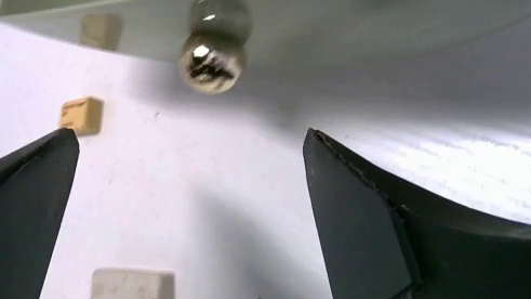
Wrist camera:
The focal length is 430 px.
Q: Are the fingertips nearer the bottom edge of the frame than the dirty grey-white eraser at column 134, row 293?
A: nope
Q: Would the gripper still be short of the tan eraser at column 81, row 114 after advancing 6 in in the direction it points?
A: nope
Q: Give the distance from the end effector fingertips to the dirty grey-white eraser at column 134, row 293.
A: ~4.7 in
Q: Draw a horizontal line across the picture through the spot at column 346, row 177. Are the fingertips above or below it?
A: above
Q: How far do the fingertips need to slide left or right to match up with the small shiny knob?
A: right: 0.3 in
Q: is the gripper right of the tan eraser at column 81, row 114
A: yep
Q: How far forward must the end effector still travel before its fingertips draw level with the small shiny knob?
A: ~0.7 in
